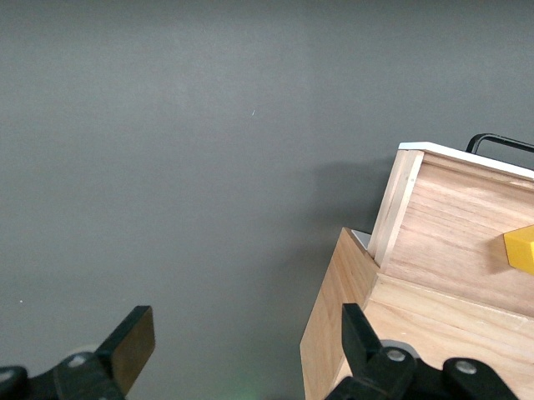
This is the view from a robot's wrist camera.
Tell me which way, left or right, the TCP should go for the black bar handle located at (x=477, y=139).
From what I can see, right.
Give me the fingertip distance to the yellow block located at (x=518, y=241). Measure in millimetres.
About 421 mm.
Tell me the along-axis distance from the gripper's tips to the black bar handle located at (x=477, y=139). Measure in millimetres.
That'd be 245 mm.
